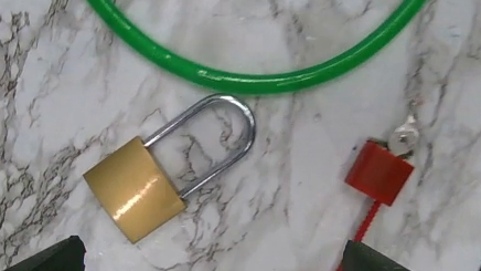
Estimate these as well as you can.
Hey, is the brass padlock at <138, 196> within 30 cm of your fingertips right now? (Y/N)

Y.

